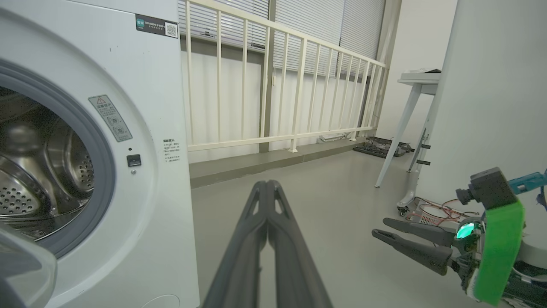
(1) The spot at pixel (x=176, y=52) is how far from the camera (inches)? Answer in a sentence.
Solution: Measured from the camera, the spot at pixel (x=176, y=52) is 14 inches away.
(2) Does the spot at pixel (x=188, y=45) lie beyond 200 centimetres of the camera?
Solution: No.
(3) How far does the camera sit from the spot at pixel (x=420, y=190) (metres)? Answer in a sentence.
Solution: Seen from the camera, the spot at pixel (x=420, y=190) lies at a depth of 1.28 metres.
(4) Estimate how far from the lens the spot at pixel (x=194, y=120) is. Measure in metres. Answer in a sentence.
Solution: Looking through the camera, the spot at pixel (x=194, y=120) is about 1.32 metres away.
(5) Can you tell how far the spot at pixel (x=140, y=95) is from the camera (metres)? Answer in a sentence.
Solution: From where the picture was taken, the spot at pixel (x=140, y=95) is about 0.34 metres away.
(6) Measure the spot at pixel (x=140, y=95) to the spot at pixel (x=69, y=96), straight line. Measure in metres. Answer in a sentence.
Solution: The real-world distance between the spot at pixel (x=140, y=95) and the spot at pixel (x=69, y=96) is approximately 0.09 metres.
